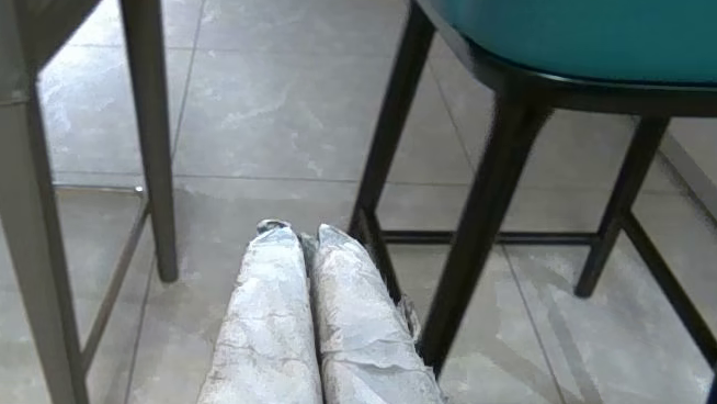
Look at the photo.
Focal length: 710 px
> In this picture, how far from the camera is pixel (44, 291)?
57.4 cm
> From the camera, how far is pixel (511, 164)?
63.5 cm
> How much further from the camera does pixel (270, 150) appear to be than pixel (583, 306)?
29.4 cm
> How far does the camera sit from pixel (685, 388)?
106.9 cm
> From where this photo was taken, how far away is pixel (112, 234)?
119.0 cm
